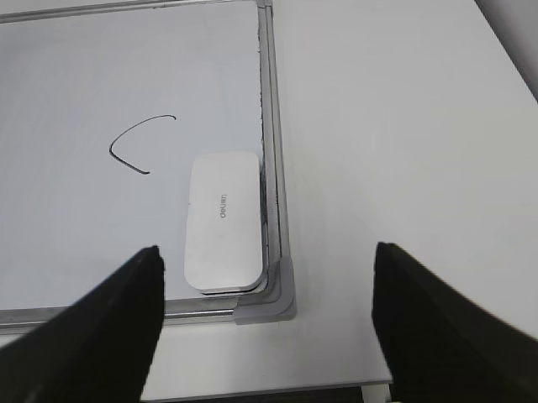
What's the minimum gripper opening that fits around the eraser? Tell me briefly. -> Something like 0.061 meters.
How far away from the viewer does the eraser sit? Answer in a sentence. -> It's about 0.333 meters away.
